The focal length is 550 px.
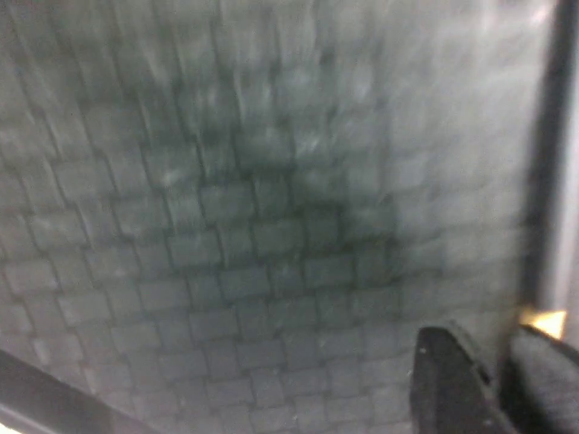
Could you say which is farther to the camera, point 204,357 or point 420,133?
point 204,357

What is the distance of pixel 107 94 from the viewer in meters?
0.12

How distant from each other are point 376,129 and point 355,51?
17mm

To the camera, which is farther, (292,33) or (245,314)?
(245,314)

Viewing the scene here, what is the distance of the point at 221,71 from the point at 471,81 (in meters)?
0.05

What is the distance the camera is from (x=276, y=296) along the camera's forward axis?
137mm

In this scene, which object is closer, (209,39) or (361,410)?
(209,39)

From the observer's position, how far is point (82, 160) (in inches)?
4.87

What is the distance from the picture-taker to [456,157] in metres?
0.12

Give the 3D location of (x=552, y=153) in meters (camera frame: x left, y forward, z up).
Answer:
(-0.058, 0.122, 0.014)

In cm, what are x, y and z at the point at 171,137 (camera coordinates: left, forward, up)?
(2.6, 12.2, 1.8)

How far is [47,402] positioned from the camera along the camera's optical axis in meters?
0.14

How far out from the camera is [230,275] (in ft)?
0.44

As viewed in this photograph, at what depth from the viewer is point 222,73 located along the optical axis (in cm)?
11.6

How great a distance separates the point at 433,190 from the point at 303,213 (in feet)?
0.10

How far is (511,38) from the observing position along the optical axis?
0.11 metres

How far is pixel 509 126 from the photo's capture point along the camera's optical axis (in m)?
0.12

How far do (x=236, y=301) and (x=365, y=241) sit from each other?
0.117 feet

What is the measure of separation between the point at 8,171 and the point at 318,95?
7.3 centimetres

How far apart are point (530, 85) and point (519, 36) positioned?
0.035 ft

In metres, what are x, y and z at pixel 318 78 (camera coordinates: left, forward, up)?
(-0.006, 0.116, 0.029)
